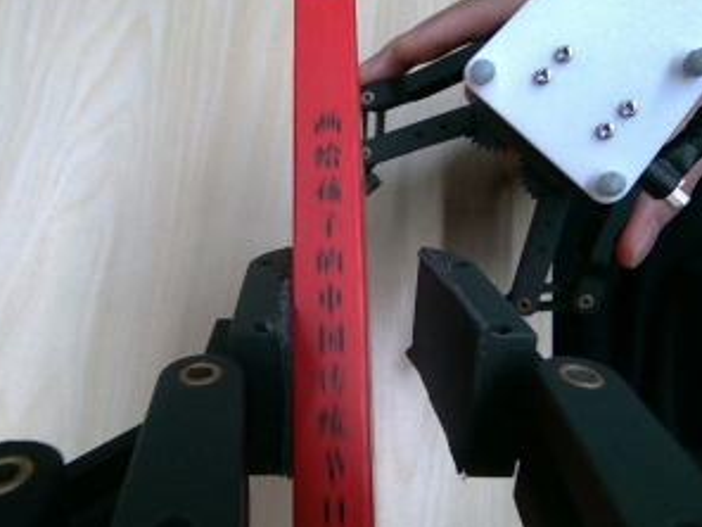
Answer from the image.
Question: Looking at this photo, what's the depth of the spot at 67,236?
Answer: It's 24.5 centimeters away.

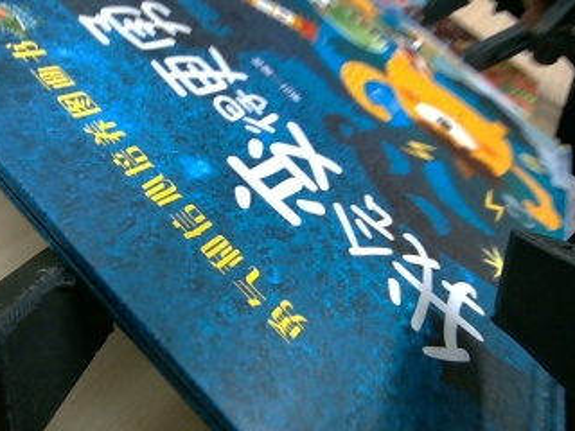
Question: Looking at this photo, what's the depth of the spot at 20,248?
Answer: It's 14.5 centimeters away.

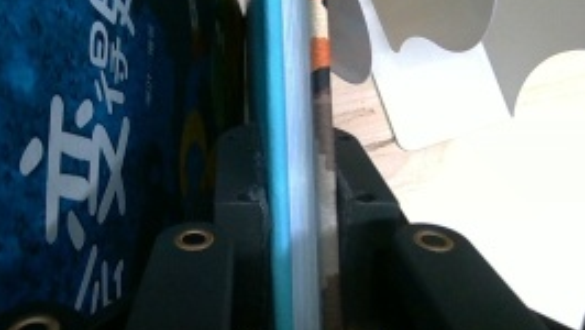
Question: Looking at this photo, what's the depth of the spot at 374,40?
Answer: It's 34.3 centimeters away.

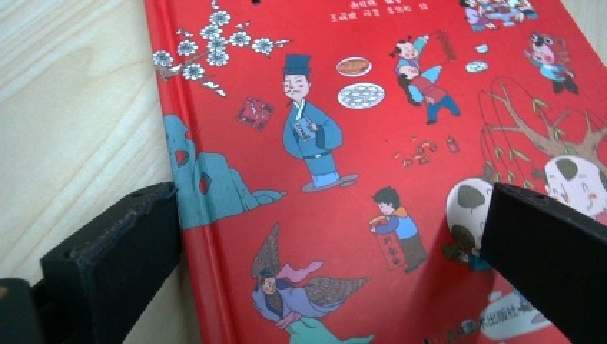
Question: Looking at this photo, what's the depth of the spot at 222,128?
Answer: It's 9.8 centimeters away.

